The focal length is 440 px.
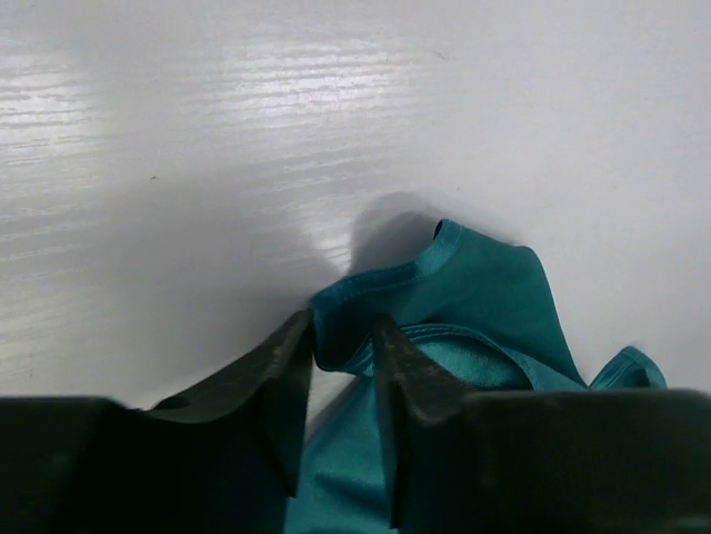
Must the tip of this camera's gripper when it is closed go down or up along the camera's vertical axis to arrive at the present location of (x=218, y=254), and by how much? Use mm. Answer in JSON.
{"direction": "up", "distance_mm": 22}

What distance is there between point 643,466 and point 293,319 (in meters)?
0.113

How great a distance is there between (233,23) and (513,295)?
0.441 ft

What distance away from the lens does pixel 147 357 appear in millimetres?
134

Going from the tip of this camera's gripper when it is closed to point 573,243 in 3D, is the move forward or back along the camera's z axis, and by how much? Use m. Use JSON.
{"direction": "forward", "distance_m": 0.045}

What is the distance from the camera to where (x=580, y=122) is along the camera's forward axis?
0.171 meters

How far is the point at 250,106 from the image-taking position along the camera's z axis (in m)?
0.120

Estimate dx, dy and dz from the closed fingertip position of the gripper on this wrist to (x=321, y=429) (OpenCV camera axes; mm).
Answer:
(-8, 43, 15)

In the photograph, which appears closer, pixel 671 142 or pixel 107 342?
pixel 107 342

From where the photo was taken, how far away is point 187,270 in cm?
12.9

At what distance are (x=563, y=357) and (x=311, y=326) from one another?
13.5 centimetres

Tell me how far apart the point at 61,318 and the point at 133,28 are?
0.078 meters

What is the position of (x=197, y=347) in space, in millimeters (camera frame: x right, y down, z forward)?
(-52, 24, 139)

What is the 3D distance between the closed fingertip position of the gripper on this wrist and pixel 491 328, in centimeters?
6.4

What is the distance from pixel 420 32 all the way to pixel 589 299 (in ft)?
0.503

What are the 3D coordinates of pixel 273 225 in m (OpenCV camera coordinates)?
(-0.026, -0.015, 0.135)

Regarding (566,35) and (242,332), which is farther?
(566,35)

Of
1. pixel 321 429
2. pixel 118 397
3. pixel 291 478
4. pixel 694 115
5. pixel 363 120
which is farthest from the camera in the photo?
pixel 694 115

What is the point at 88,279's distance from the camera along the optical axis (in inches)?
4.68

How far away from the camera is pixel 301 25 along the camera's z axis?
4.62 inches

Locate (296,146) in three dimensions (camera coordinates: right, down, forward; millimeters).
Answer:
(-19, -38, 129)

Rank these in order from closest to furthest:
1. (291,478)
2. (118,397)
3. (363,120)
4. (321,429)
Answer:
1. (118,397)
2. (291,478)
3. (363,120)
4. (321,429)

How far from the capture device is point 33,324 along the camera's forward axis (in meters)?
0.117

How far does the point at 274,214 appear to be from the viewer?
134 millimetres

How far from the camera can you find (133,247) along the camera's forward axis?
0.396 ft

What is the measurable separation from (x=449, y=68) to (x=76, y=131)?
109mm

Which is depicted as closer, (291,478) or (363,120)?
(291,478)
